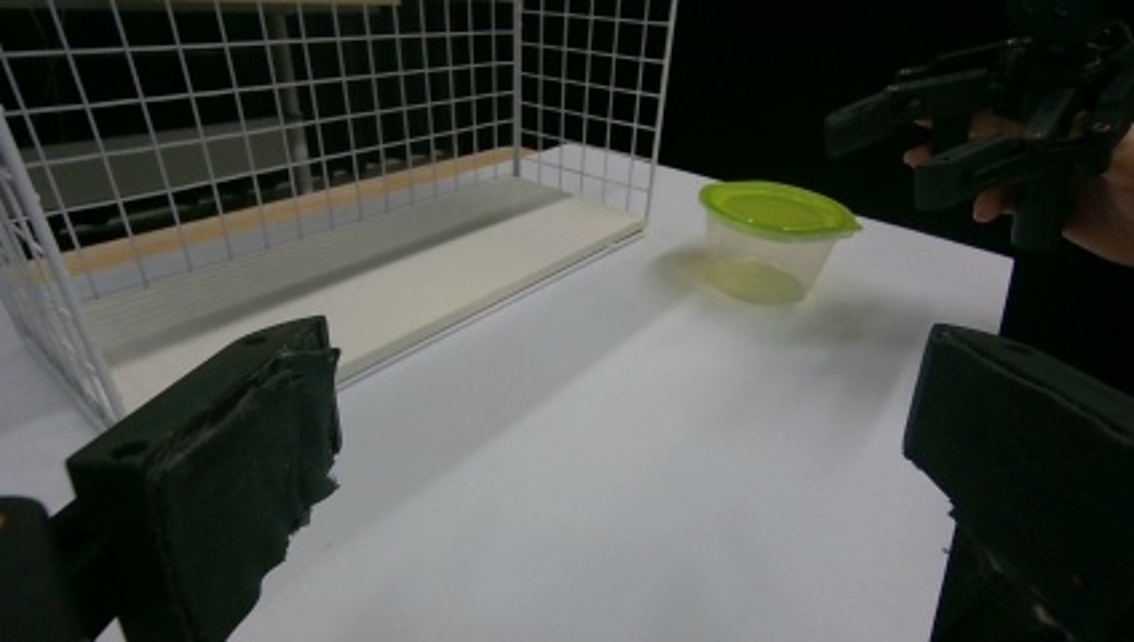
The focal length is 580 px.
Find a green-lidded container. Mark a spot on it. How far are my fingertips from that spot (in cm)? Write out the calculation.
Where the fingertips would meet: at (616, 360), depth ≈ 11.4 cm
Green-lidded container: at (776, 223), depth ≈ 39.6 cm
Ahead = object depth - fingertip depth = 39.6 - 11.4 = 28.2 cm
Right of the fingertips ≈ 13.4 cm
Down from the fingertips ≈ -7.5 cm
Straight-line distance = √(ahead² + right² + down²) = √(28.2² + 13.4² + (-7.5)²) = 32.1 cm
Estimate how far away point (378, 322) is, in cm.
33.5
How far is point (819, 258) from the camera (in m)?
0.392
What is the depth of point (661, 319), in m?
0.389
